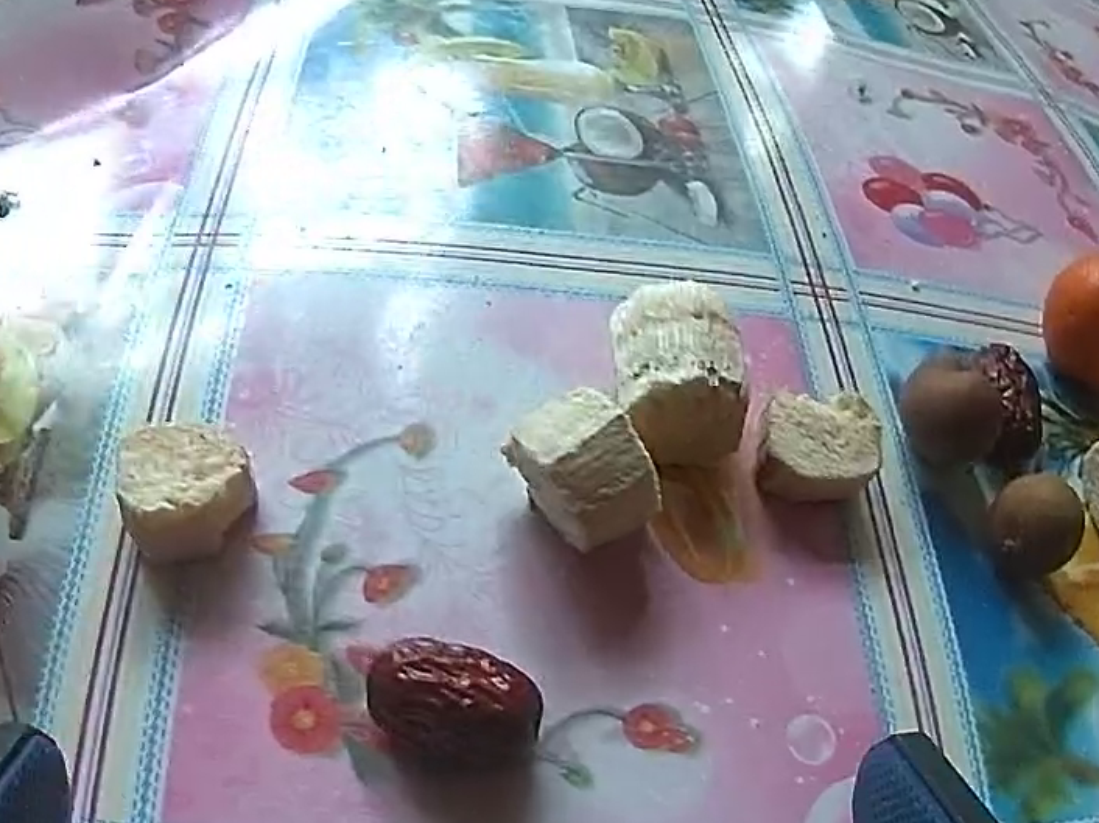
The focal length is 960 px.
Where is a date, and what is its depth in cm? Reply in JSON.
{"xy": [449, 705], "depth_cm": 14.3}
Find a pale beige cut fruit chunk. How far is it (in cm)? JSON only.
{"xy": [179, 473], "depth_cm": 16.3}
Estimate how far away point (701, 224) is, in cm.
23.7
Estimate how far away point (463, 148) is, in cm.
24.4
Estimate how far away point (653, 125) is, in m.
0.260
